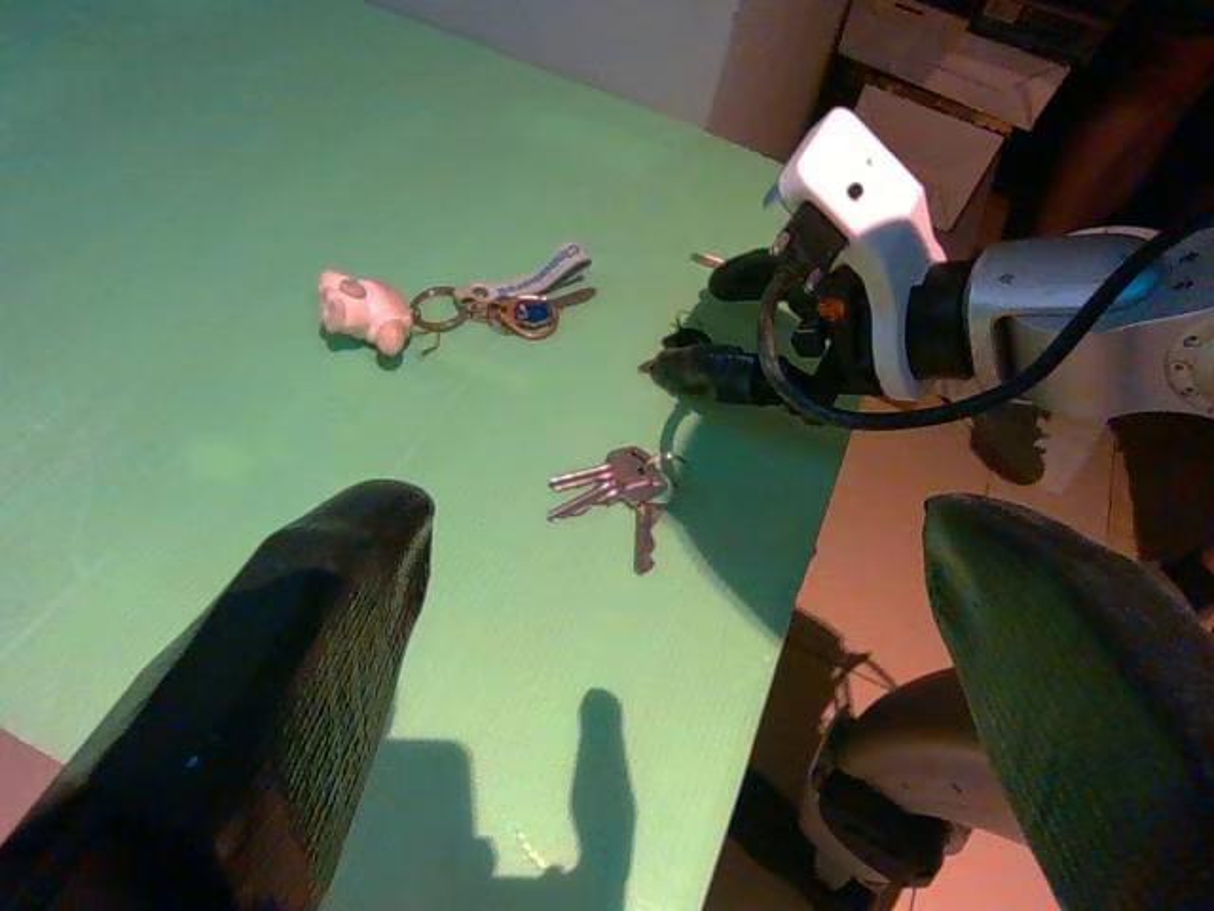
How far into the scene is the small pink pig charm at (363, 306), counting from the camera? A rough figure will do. About 32 cm from the camera.
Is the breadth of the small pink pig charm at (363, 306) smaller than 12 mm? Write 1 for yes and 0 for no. 0
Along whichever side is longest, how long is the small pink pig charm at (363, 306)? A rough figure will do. It measures roughly 4 cm.
